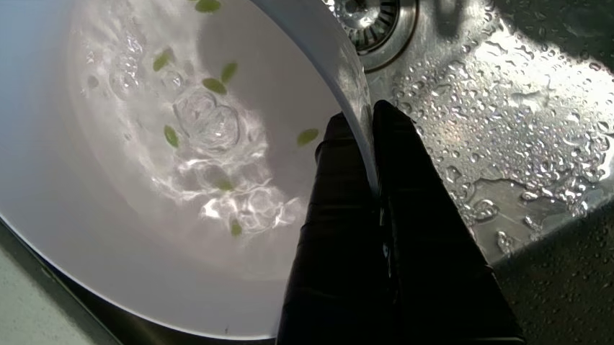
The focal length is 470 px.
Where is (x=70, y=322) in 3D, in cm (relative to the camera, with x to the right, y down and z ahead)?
(-18.0, 11.4, 37.7)

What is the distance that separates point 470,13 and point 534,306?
248mm

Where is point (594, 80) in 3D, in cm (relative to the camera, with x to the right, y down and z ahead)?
(21.2, -6.8, 32.6)

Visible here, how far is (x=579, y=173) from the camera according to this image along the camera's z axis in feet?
1.185

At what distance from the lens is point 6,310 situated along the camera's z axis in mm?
406

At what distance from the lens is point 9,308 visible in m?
0.402

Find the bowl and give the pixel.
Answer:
(90, 124)

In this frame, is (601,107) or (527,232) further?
(527,232)

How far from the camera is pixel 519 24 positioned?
1.082ft

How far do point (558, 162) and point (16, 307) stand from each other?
452 mm

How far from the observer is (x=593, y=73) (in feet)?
1.066

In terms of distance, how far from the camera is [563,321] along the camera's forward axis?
1.225ft

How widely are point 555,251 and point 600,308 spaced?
0.052 m

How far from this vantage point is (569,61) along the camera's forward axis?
0.328m

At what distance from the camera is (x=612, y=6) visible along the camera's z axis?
0.300 metres

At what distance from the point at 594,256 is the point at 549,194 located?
0.187 feet
